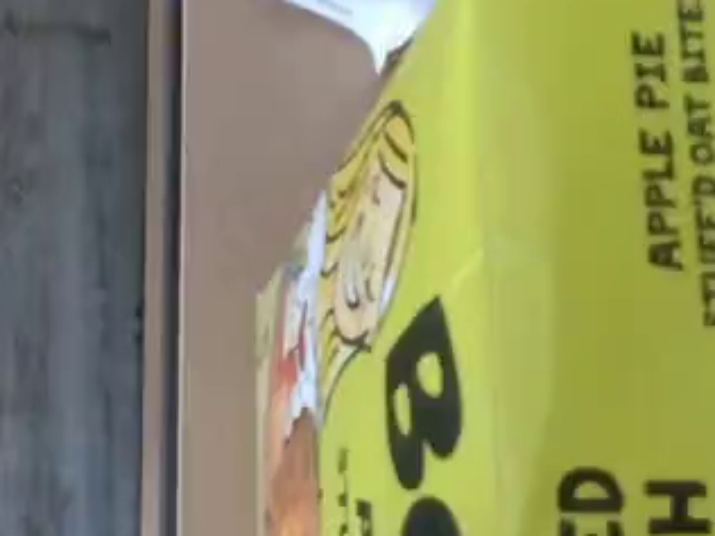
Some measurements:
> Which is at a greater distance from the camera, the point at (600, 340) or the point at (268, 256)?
The farther one is the point at (268, 256).
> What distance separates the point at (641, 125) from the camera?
Depth: 0.156 metres.
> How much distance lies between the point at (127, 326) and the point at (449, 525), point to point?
0.912 metres
